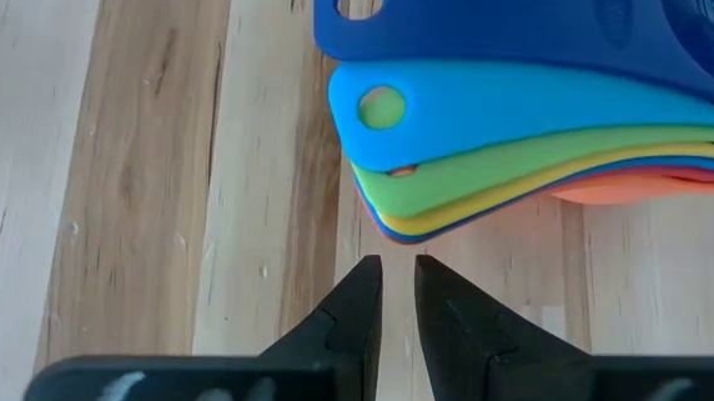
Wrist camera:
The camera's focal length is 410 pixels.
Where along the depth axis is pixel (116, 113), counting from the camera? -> Measured from the camera, pixel (116, 113) is 137 millimeters away.
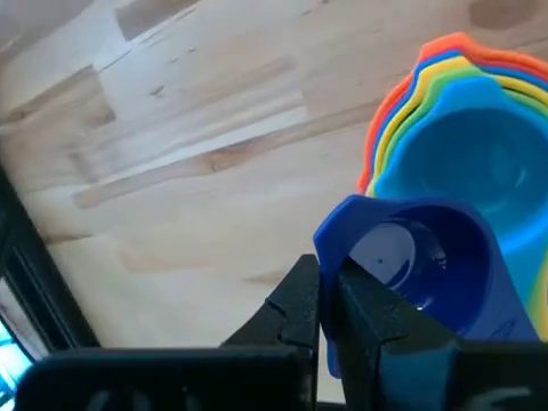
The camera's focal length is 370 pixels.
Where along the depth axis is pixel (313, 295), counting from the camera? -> Measured from the camera, pixel (313, 295) is 77 millimeters away.
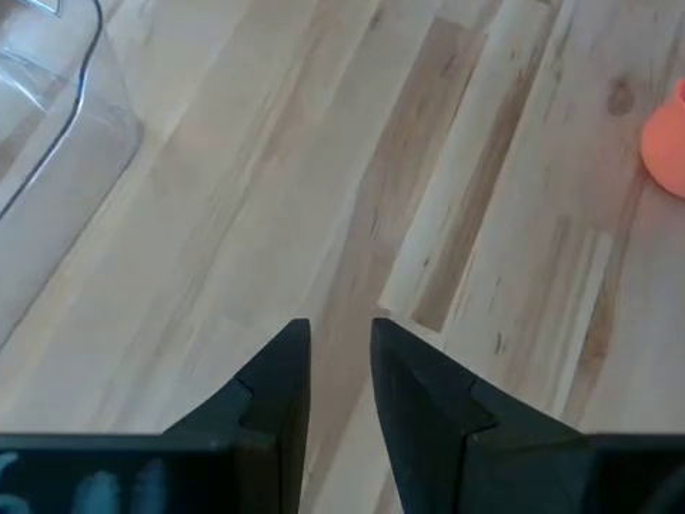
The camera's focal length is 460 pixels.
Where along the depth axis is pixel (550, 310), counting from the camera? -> Measured from the camera, pixel (550, 310) is 317 millimeters away.
